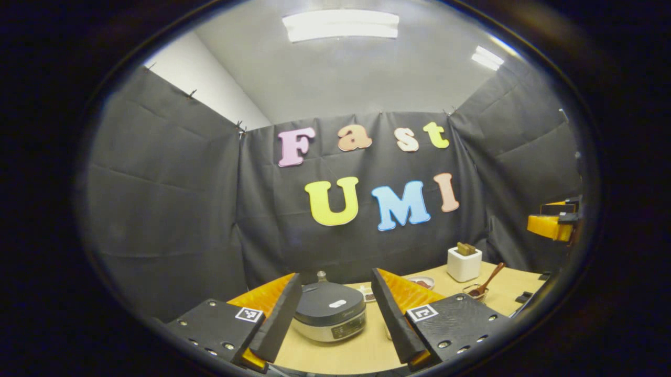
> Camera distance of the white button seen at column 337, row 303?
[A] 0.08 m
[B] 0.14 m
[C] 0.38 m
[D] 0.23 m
[C]
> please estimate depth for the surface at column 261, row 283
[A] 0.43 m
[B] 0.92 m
[B]
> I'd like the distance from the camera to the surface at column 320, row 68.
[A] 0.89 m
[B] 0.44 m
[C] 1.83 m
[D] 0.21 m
[C]
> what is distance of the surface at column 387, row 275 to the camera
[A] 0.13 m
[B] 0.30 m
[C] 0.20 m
[A]
